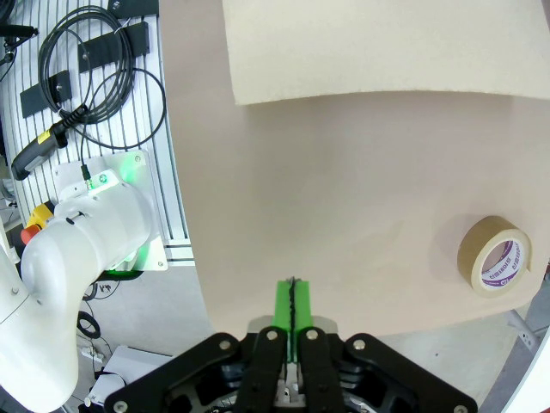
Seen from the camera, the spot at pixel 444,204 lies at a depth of 366 mm.
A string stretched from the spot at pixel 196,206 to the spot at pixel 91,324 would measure 1615 mm.
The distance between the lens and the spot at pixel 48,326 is 266 mm.
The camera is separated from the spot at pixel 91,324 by 1494 mm.
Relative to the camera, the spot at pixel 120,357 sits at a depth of 1563 mm.
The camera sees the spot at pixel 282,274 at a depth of 412 mm.
